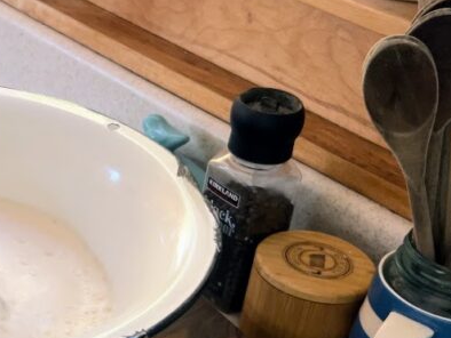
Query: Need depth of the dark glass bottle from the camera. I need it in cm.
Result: 114 centimetres
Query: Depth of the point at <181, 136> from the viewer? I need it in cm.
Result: 122 centimetres
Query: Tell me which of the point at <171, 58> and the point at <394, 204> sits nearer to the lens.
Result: the point at <394, 204>
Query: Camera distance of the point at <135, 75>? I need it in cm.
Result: 132 centimetres
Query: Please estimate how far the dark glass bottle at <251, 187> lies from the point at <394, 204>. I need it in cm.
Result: 11 centimetres
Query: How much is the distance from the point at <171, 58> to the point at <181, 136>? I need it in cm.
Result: 11 centimetres
